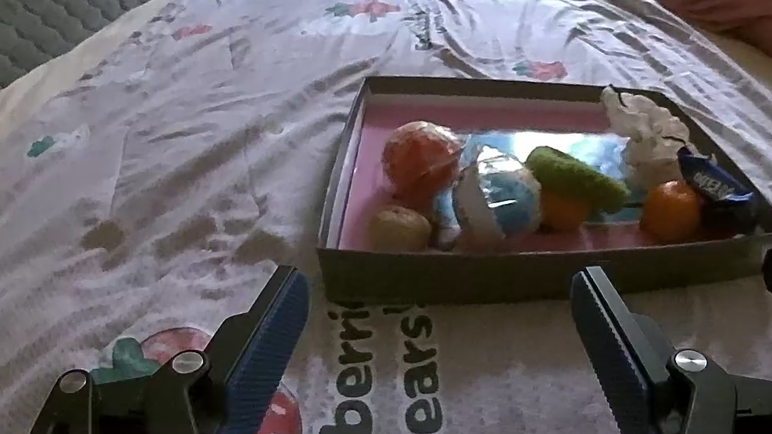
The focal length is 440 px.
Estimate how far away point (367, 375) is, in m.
0.18
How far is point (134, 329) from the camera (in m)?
0.17
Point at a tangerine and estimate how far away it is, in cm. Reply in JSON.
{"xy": [563, 214], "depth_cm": 25.9}
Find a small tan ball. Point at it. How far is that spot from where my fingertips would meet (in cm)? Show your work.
Where the fingertips would meet: pixel (443, 271), depth ≈ 13.1 cm
Small tan ball: pixel (400, 228), depth ≈ 23.1 cm
Forward = object depth − fingertip depth = 23.1 − 13.1 = 10.0 cm
Right of the fingertips ≈ -2.3 cm
Down from the fingertips ≈ 0.3 cm
Distance = √(forward² + right² + down²) = √(10.0² + (-2.3)² + 0.3²) = 10.3 cm
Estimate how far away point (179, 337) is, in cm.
17.7
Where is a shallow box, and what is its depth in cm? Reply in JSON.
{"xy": [523, 281], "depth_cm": 21.9}
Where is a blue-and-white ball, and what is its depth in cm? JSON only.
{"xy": [498, 199], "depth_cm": 21.9}
